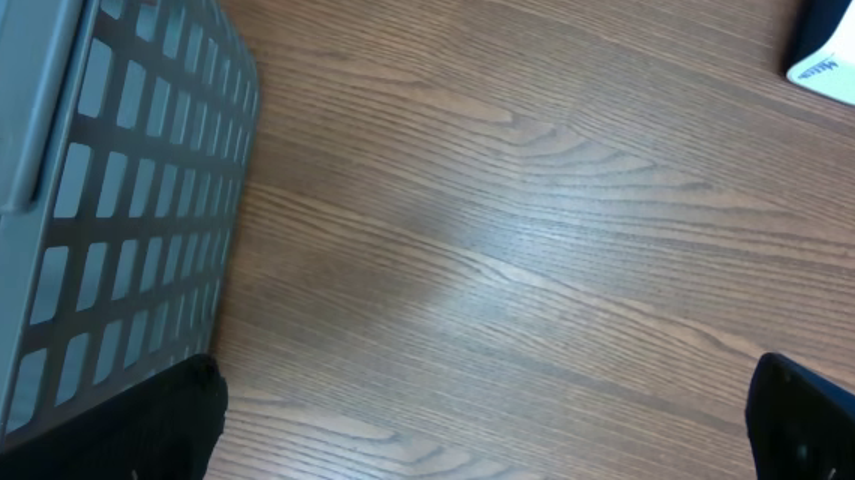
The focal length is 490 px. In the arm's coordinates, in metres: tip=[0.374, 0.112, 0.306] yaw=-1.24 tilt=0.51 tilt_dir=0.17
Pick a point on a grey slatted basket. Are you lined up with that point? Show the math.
Grey slatted basket: pixel (119, 69)
Spot straight below the gripper: (427, 269)
Gap right in the picture ≈ -0.115 m
Gap up in the picture ≈ 0.086 m
Picture right, in the arm's axes = (cos(yaw), sin(yaw)) = (cos(-1.24), sin(-1.24)) = (0.325, -0.946)
Picture up, in the arm's axes = (-sin(yaw), cos(yaw)) = (0.946, 0.325)
Move = gap right * picture right + gap up * picture up = -0.115 * (0.325, -0.946) + 0.086 * (0.946, 0.325) = (0.044, 0.137) m
New position = tip + move = (0.374, 0.112) + (0.044, 0.137) = (0.418, 0.249) m
Length of the move = sqrt(0.044^2 + 0.137^2) = 0.144 m
Lined up (within 0.02 m)? 0.144 >= 0.02, so no
